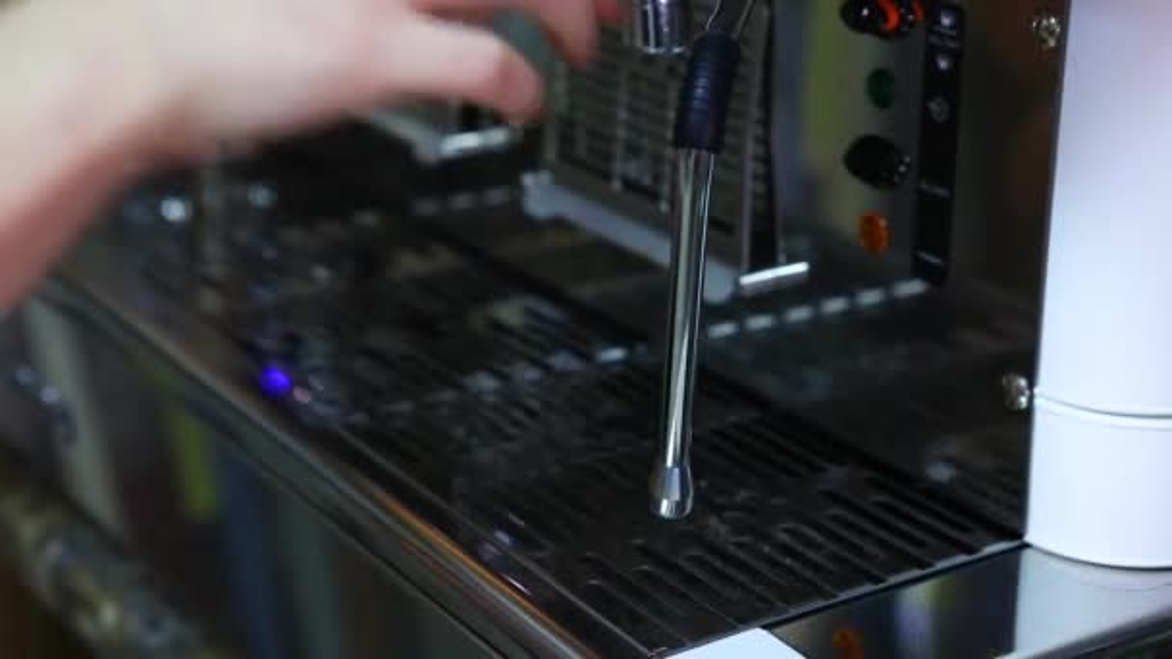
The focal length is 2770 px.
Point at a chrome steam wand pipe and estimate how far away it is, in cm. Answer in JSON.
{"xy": [683, 338], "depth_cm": 98.0}
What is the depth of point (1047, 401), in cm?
98.1
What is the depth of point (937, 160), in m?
1.004
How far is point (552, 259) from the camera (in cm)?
126.9
